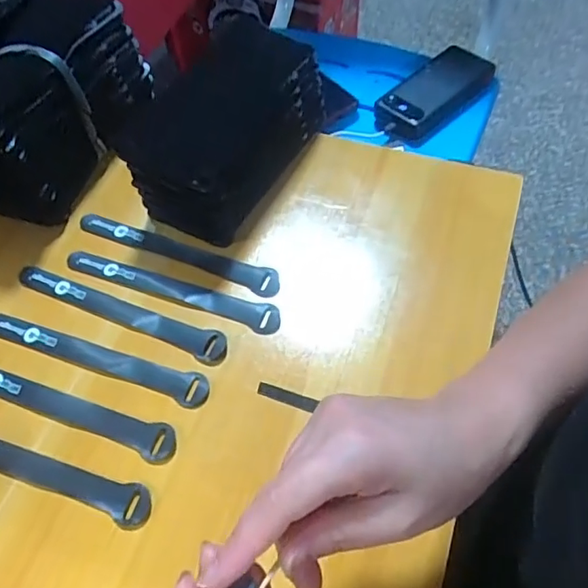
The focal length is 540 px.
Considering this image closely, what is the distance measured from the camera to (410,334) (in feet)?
1.475

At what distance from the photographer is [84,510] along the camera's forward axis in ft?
1.249

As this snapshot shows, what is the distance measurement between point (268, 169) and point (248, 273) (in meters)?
0.136

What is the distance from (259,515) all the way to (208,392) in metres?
0.211

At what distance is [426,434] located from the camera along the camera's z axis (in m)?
0.234

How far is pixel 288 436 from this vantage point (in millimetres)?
399

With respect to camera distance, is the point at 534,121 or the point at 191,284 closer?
the point at 191,284

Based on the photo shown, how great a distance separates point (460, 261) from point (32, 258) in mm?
394

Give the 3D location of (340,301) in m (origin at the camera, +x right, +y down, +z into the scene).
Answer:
(0.039, 0.006, 0.452)

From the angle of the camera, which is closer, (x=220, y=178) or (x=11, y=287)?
(x=11, y=287)

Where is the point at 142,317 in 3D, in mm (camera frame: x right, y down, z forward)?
(-129, 20, 461)

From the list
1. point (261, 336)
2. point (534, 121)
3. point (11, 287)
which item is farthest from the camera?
point (534, 121)

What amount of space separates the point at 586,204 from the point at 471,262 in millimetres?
1068

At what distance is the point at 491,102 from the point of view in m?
0.818

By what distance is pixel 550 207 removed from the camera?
4.375 ft

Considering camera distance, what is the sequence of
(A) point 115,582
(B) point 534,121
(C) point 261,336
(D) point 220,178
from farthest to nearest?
(B) point 534,121 → (D) point 220,178 → (C) point 261,336 → (A) point 115,582

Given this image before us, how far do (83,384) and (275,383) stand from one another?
153 millimetres

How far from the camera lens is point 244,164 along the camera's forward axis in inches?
21.44

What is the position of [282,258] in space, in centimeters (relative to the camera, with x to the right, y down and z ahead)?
(-1.0, -3.1, 47.5)

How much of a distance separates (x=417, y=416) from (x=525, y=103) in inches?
68.33

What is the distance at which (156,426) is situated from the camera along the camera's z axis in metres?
0.404

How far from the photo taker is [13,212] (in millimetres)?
534

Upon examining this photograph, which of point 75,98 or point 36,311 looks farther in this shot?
point 75,98
